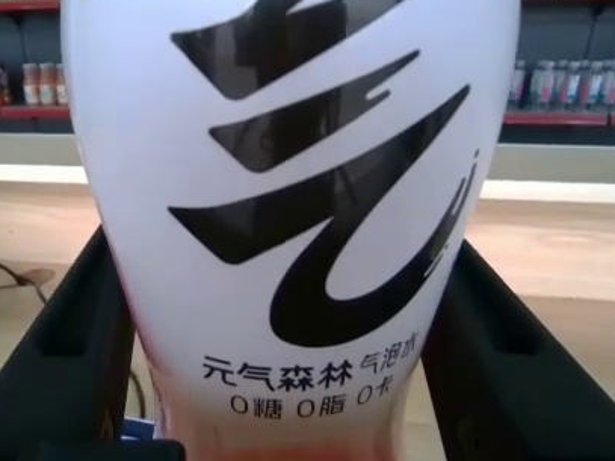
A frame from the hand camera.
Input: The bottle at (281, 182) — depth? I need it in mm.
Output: 63 mm
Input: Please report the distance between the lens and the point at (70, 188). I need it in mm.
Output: 608 mm
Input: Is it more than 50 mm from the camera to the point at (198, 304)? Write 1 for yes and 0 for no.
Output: 1
